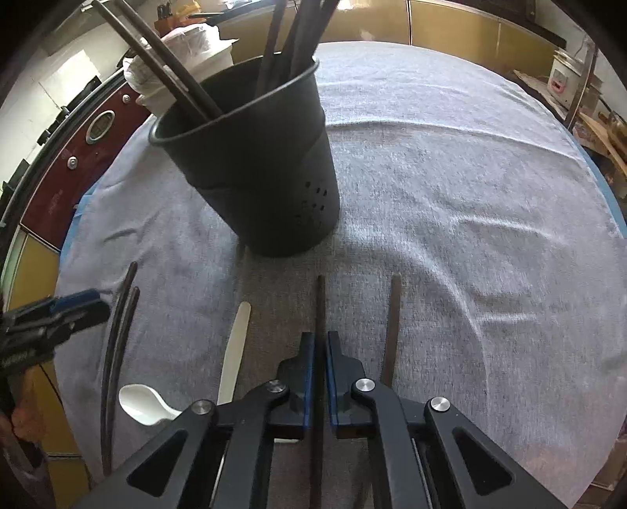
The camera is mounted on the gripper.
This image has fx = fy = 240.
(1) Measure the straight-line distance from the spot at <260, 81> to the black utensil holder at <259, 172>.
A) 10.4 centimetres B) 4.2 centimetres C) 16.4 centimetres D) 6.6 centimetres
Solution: D)
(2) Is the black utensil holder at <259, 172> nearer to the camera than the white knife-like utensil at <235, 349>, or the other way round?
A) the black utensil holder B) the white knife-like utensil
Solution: A)
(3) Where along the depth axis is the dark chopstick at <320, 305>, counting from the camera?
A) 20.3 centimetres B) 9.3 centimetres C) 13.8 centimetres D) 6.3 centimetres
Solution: C)
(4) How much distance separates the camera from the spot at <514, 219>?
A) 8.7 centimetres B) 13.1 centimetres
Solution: B)
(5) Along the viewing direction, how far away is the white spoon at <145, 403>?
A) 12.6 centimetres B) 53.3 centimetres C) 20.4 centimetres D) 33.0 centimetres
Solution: A)
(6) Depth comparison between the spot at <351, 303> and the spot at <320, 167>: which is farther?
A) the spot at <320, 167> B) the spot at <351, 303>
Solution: B)
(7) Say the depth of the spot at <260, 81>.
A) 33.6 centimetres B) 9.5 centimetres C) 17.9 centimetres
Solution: B)
